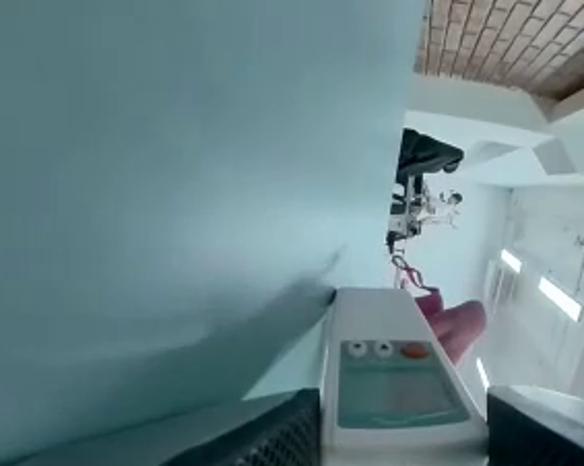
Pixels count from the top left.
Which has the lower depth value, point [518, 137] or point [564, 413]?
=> Point [564, 413]
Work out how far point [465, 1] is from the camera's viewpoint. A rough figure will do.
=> 0.67 metres
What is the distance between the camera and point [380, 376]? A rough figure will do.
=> 0.10 metres
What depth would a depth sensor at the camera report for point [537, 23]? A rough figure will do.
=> 0.62 metres
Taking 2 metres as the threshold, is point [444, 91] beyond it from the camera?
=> No
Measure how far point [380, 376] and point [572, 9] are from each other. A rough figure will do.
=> 1.00 metres
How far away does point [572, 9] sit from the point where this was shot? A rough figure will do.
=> 0.49 metres
